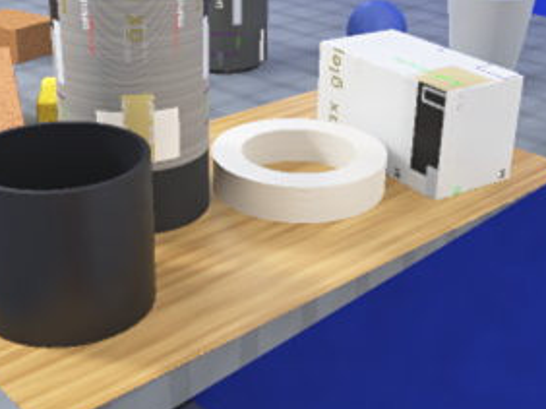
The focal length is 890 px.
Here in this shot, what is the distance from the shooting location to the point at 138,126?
0.484m

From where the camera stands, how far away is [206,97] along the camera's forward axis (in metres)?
0.512

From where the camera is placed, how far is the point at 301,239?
0.514m

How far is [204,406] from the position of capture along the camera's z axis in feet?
5.803

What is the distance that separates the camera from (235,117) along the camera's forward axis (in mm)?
691

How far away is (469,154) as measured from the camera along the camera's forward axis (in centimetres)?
56.4

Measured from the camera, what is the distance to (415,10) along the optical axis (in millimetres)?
1021

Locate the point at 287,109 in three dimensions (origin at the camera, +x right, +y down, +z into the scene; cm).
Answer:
(1.2, -7.6, 71.0)

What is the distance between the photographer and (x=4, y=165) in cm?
44.6

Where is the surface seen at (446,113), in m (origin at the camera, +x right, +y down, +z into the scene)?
(0.106, -0.056, 0.537)

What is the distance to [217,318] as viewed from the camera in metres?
0.438

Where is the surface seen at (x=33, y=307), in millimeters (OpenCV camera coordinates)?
(-108, 46, 404)
